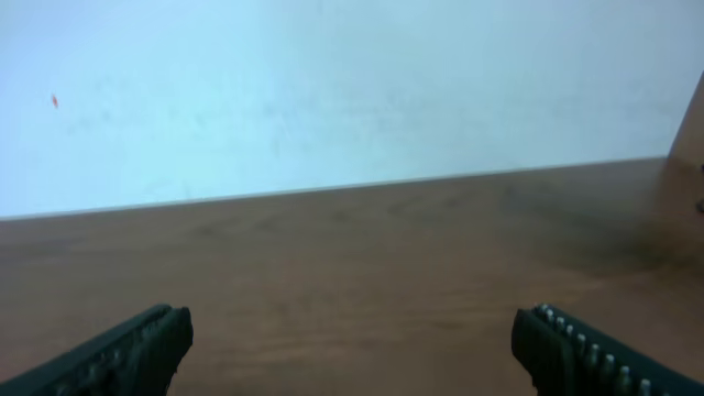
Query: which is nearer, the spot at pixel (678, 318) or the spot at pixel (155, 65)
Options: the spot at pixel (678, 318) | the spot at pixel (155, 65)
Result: the spot at pixel (678, 318)
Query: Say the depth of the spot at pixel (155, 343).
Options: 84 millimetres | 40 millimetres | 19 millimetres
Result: 84 millimetres
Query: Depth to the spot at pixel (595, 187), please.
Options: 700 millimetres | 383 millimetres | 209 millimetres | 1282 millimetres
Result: 700 millimetres
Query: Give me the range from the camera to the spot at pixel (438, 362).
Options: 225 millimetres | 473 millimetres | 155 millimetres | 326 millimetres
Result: 326 millimetres
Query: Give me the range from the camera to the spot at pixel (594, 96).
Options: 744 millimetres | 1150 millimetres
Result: 744 millimetres
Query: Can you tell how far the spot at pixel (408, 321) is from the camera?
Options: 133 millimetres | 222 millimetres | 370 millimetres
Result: 370 millimetres
